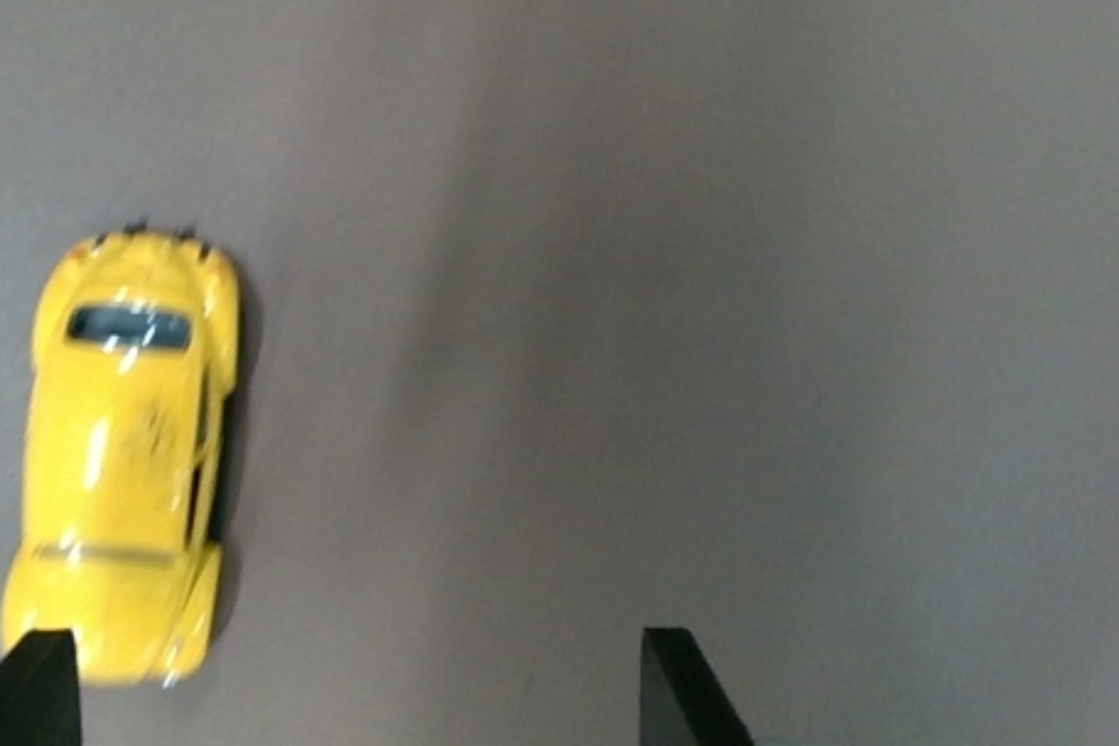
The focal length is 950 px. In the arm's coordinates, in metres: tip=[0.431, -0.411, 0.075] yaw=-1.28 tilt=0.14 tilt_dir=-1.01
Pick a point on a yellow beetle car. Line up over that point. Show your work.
Yellow beetle car: at (116, 563)
Spot straight below the gripper: (339, 508)
Gap right in the image ≈ -0.051 m
Gap up in the image ≈ 0.001 m
Image right, in the arm's axes = (cos(yaw), sin(yaw)) = (cos(-1.28), sin(-1.28)) = (0.287, -0.958)
Image up, in the arm's axes = (-sin(yaw), cos(yaw)) = (0.958, 0.287)
Move = gap right · image right + gap up · image up = -0.051 · (0.287, -0.958) + 0.001 · (0.958, 0.287) = (-0.014, 0.049) m
New position = tip + move = (0.431, -0.411) + (-0.014, 0.049) = (0.417, -0.362) m
Length of the move = √((-0.014)² + 0.049²) = 0.051 m
Lined up before the move (within 0.02 m)? 0.051 ≥ 0.02, so no
